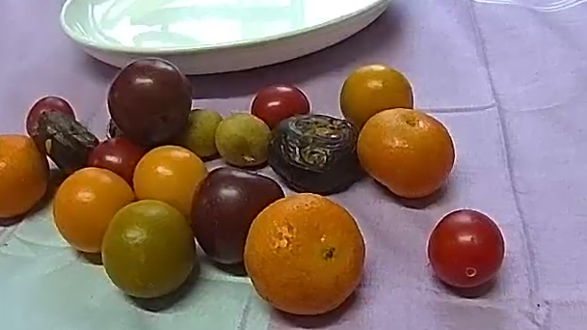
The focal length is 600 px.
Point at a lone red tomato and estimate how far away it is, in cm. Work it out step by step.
Location: (466, 250)
Endpoints: (447, 288), (484, 214)
Size in the image = √((484 - 447)² + (288 - 214)²) = 83 px
Actual size ≈ 3.2 cm
Depth = focal length · actual size / size in the image = 600 · 3.2 / 83 = 23.1 cm
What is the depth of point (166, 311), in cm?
23.0
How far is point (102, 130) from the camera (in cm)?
32.8
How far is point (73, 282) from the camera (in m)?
0.243
